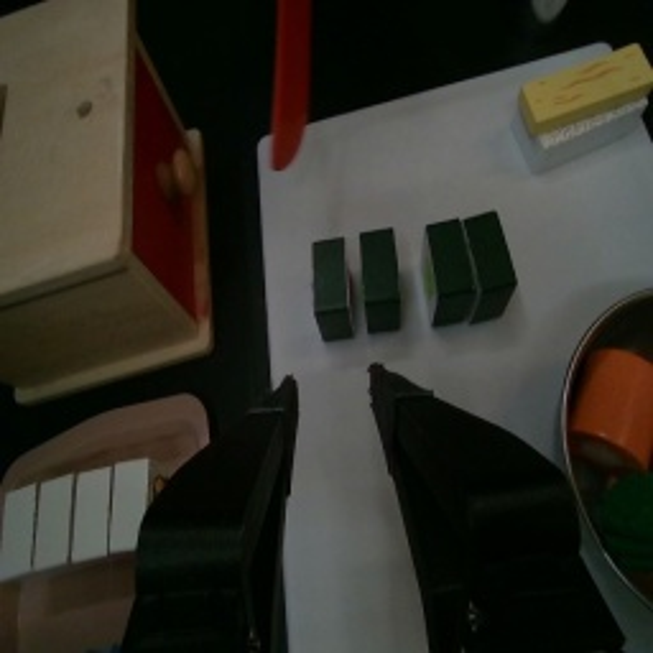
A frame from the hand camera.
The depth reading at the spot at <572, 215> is 259mm.
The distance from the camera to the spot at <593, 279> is 247mm.
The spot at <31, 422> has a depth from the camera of 283mm.
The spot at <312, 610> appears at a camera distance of 223mm.
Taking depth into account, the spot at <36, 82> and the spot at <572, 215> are 335mm apart.
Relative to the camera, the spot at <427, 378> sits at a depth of 246mm.
